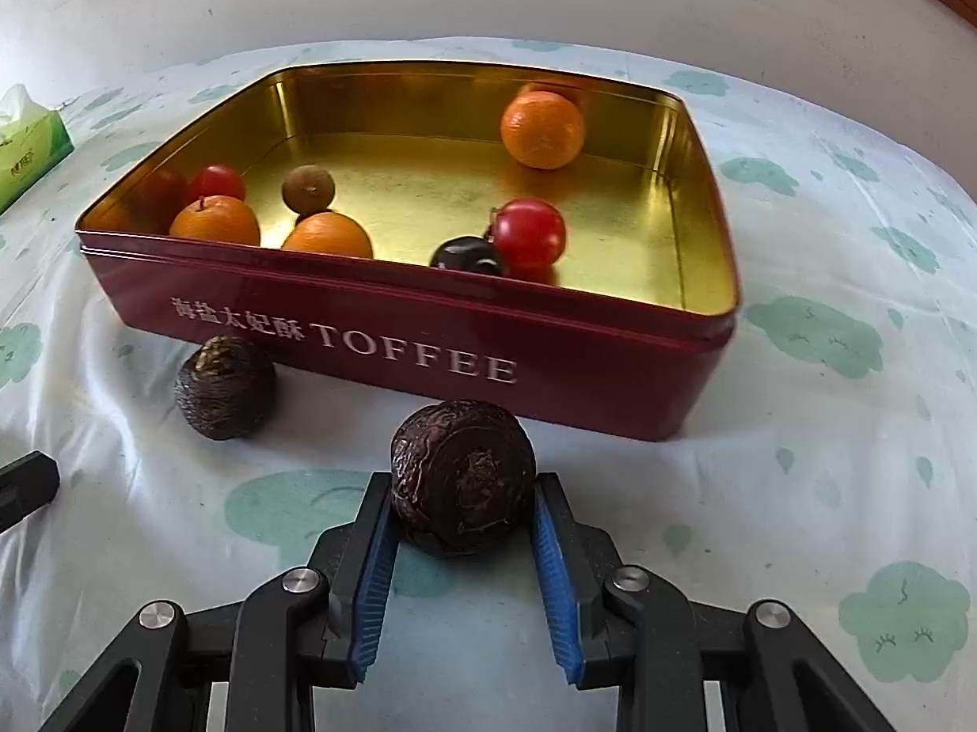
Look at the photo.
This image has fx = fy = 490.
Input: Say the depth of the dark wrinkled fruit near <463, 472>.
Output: 10.6 cm
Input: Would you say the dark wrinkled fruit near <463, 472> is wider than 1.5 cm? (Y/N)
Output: Y
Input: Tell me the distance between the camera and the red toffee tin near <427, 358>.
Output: 13.5 cm
